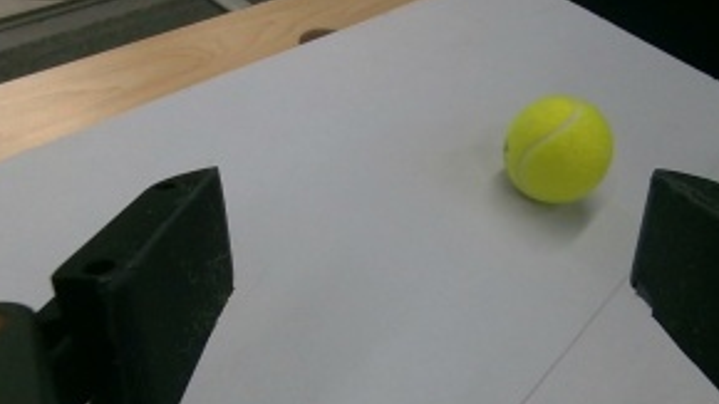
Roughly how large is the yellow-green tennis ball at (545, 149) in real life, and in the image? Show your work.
Real size ≈ 6.3 cm
Endpoints: (504, 149), (611, 149)
Size in the image = 611 - 504 = 107 px
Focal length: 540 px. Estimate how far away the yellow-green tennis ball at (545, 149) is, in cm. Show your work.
Depth = focal length * real size / size in the image = 540 * 6.3 / 107 = 31.8 cm
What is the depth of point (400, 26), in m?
0.481
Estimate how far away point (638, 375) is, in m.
0.285
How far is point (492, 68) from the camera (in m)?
0.458
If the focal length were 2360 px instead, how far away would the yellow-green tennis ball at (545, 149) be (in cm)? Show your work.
Depth = focal length * real size / size in the image = 2360 * 6.3 / 107 = 139.0 cm
